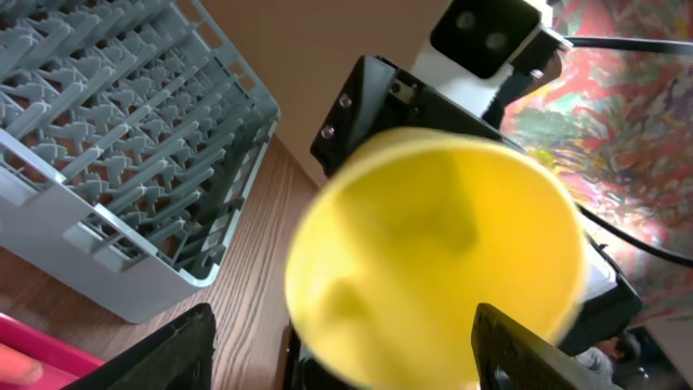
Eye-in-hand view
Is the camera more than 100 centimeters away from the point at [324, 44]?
no
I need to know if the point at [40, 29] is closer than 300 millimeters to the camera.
no
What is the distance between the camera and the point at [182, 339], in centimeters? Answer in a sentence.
Seen from the camera, the point at [182, 339] lies at a depth of 7.7 centimeters.
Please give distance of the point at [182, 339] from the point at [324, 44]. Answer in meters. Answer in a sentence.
From the point at [182, 339] to the point at [324, 44] it is 0.708 meters.
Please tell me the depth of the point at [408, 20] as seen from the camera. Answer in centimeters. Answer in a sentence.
From the viewpoint of this photo, the point at [408, 20] is 67.3 centimeters away.
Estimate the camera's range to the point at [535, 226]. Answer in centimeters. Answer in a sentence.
The distance between the lens and the point at [535, 226] is 11.0 centimeters.
